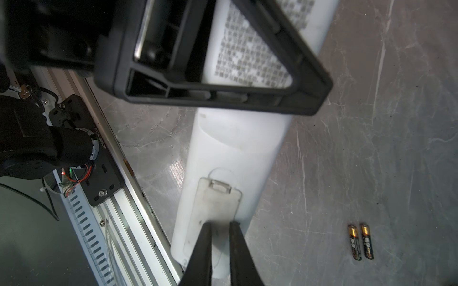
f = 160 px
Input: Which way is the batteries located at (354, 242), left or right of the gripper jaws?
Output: right
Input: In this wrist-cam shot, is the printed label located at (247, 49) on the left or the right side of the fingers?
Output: right
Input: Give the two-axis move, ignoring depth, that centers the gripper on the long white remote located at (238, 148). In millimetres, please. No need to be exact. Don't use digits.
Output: right: eight millimetres / up: forty-six millimetres
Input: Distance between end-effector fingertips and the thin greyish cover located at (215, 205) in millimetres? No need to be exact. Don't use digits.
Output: sixteen millimetres
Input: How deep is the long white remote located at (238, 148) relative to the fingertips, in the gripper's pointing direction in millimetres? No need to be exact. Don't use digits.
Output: ten millimetres
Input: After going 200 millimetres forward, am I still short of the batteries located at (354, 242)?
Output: nope
